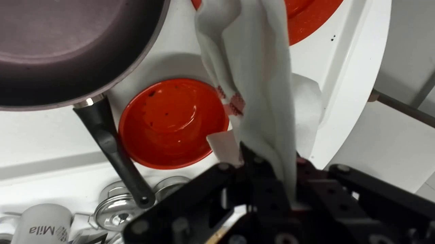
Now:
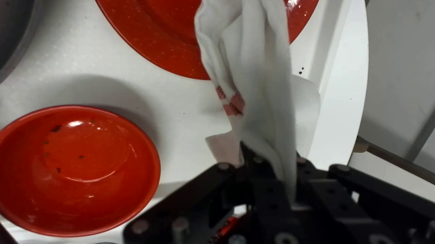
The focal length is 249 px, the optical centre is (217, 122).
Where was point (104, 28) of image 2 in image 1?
[190, 16]
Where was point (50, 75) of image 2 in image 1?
[150, 54]
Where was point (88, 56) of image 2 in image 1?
[177, 38]
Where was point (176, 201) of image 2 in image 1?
on the gripper
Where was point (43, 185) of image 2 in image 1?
[145, 135]
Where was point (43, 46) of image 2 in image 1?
hidden
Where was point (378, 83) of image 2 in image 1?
[391, 35]
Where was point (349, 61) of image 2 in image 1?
[372, 27]
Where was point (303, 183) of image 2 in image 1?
on the gripper
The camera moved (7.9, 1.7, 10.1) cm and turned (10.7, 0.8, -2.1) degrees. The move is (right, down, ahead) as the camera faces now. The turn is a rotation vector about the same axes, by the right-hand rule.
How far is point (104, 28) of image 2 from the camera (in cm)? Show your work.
Same point in image 1: (190, 16)
Lens distortion: small
Corrected for the turn = (190, 16) rotated by (-10.7, -0.8, 2.1) degrees = (191, 66)
Parallax in x = 191 - 104 = 87 px
Pixels from centre = 191 - 217 = -26 px
Depth = (focal length * move right - pixels from centre * move ahead) / parallax = (249 * 7.9 - (-26) * 10.1) / 87 = (1967.1 - (-262.6)) / 87 = 2229.7 / 87 = 25.6 cm
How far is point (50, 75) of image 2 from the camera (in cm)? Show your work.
Same point in image 1: (150, 54)
Lens distortion: small
Corrected for the turn = (150, 54) rotated by (-10.7, -0.8, 2.1) degrees = (150, 100)
Parallax in x = 150 - 50 = 100 px
Pixels from centre = 150 - 217 = -67 px
Depth = (focal length * move right - pixels from centre * move ahead) / parallax = (249 * 7.9 - (-67) * 10.1) / 100 = (1967.1 - (-676.7)) / 100 = 2643.8 / 100 = 26.4 cm
